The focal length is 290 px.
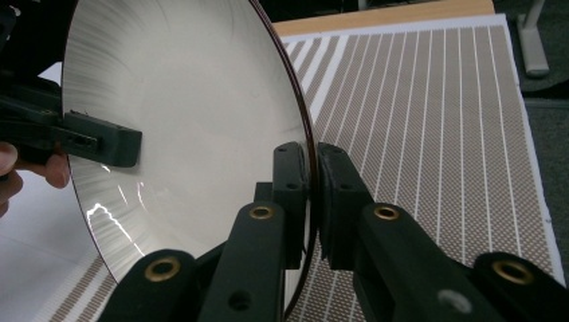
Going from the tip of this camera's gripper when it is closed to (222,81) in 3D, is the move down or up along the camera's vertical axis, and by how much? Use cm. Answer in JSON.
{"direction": "up", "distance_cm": 4.7}

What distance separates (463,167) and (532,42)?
1906 millimetres

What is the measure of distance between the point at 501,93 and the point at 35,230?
0.424 metres

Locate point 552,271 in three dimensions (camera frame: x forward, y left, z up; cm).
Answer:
(14.1, -13.0, -5.4)

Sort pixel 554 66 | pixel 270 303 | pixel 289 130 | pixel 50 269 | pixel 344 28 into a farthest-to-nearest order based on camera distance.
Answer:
pixel 554 66, pixel 344 28, pixel 50 269, pixel 289 130, pixel 270 303

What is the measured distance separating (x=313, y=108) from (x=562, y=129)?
1383 millimetres

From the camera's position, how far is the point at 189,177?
0.173 metres

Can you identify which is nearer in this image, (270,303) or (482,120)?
(270,303)

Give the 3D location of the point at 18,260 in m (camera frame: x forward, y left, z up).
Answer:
(0.252, 0.231, -0.087)

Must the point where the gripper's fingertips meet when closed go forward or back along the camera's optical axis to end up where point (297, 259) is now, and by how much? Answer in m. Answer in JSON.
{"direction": "back", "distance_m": 0.033}

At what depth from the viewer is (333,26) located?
0.396 m

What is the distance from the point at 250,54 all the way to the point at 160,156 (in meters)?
0.094

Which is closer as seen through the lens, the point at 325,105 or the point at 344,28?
the point at 325,105

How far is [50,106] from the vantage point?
0.177 m

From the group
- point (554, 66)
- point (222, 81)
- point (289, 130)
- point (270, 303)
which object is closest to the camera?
point (270, 303)

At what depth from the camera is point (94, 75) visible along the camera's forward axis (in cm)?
17.6

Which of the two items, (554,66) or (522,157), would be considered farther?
(554,66)

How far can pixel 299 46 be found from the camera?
366mm

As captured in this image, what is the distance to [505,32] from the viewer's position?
0.275 meters

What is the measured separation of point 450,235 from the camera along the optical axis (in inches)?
6.44

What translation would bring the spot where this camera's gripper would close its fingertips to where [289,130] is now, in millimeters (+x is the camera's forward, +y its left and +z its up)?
(9, 7, 19)

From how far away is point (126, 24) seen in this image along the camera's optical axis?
162 mm

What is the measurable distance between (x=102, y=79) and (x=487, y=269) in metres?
0.206

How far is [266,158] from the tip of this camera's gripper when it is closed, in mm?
32

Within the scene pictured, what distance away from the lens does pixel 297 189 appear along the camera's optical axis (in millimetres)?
77

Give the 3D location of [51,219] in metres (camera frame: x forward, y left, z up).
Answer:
(0.279, 0.224, -0.057)

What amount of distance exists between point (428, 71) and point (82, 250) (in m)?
0.337
